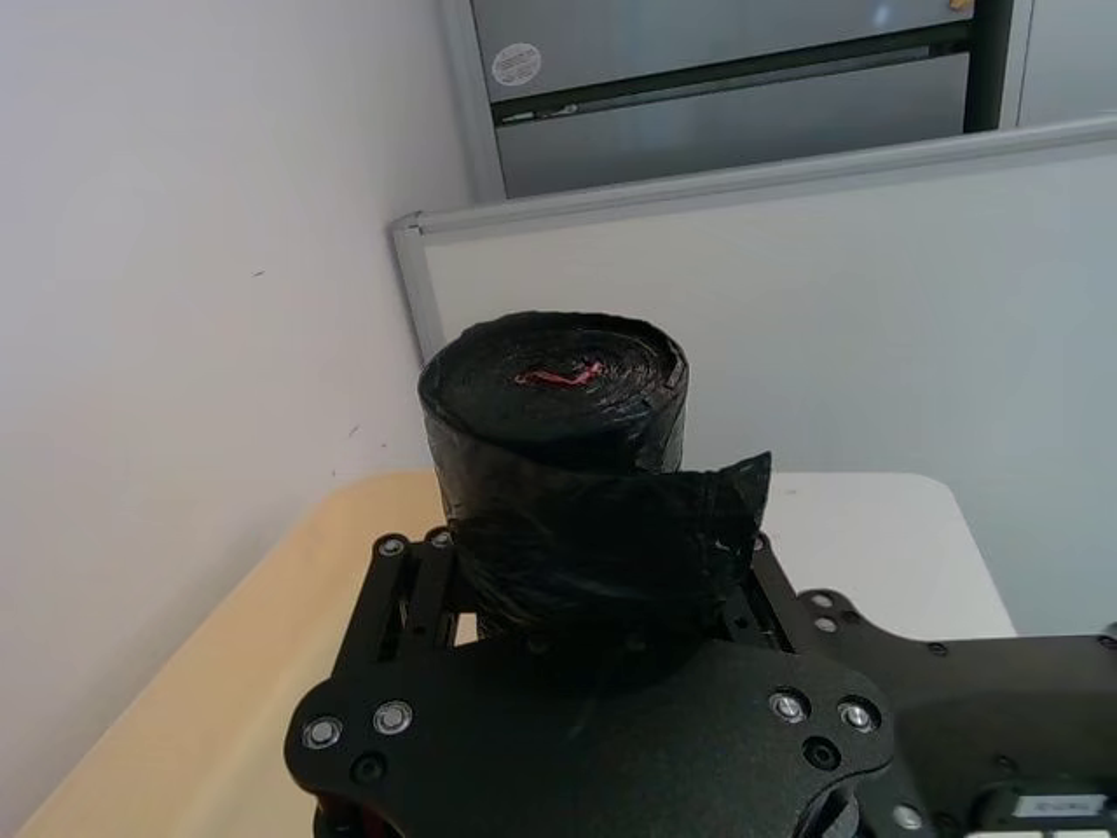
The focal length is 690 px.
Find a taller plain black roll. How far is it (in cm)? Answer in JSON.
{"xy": [580, 528], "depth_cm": 11.3}
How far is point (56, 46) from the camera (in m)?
0.355
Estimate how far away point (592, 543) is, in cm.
11.5
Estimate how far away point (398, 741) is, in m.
0.103
